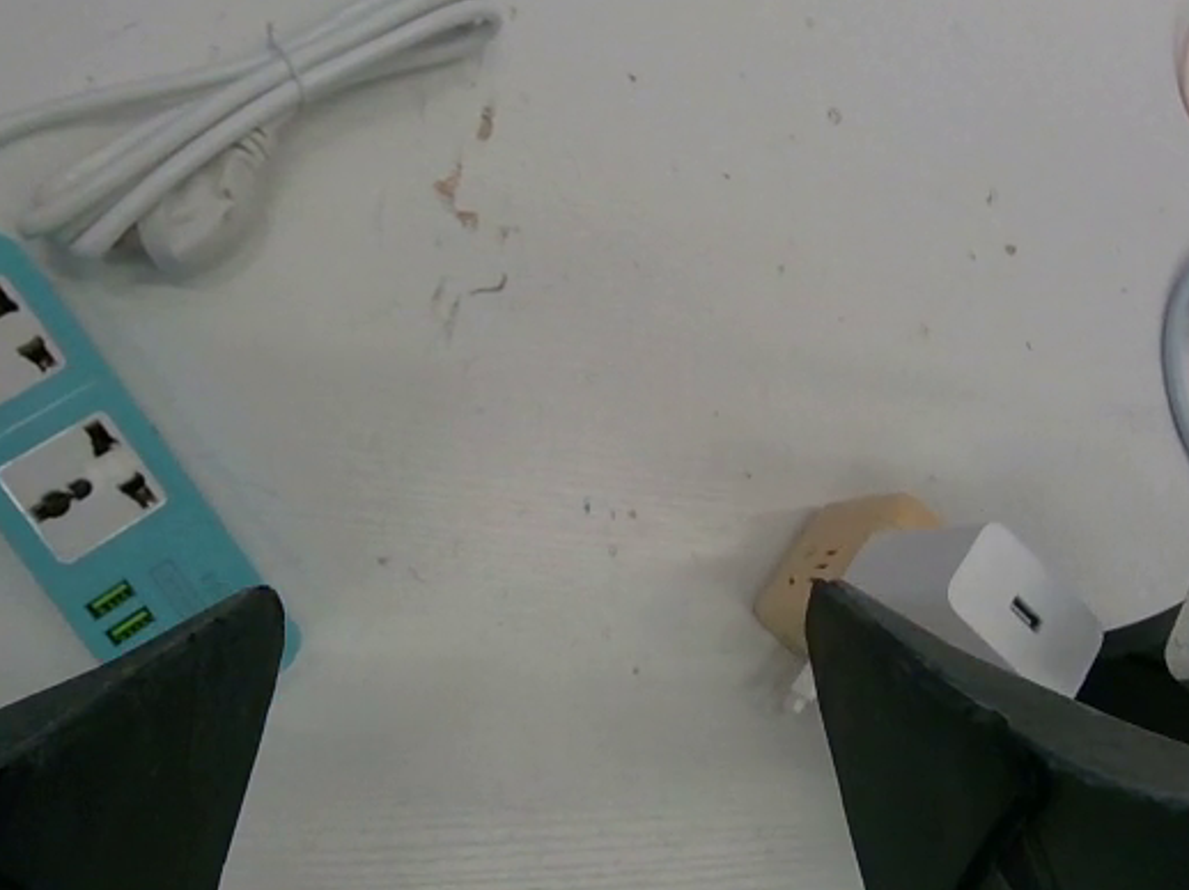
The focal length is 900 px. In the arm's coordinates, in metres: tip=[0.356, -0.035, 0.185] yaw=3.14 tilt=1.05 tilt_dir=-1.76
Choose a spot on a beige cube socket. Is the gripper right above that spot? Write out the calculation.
Beige cube socket: pixel (838, 528)
Where the gripper would land: (417, 600)
Error right in the picture: about 0.158 m
Error up in the picture: about 0.027 m
Picture right, in the arm's axes = (cos(yaw), sin(yaw)) = (cos(3.14), sin(3.14)) = (-1.000, 0.002)
Picture up, in the arm's axes = (-sin(yaw), cos(yaw)) = (-0.002, -1.000)
Move = error right * picture right + error up * picture up = 0.158 * (-1.000, 0.002) + 0.027 * (-0.002, -1.000) = (-0.158, -0.027) m
Goal = tip + move = (0.356, -0.035) + (-0.158, -0.027) = (0.198, -0.062) m
Distance to move = sqrt((-0.158)^2 + (-0.027)^2) = 0.160 m
Lined up (within 0.02 m)? 0.160 >= 0.02, so no
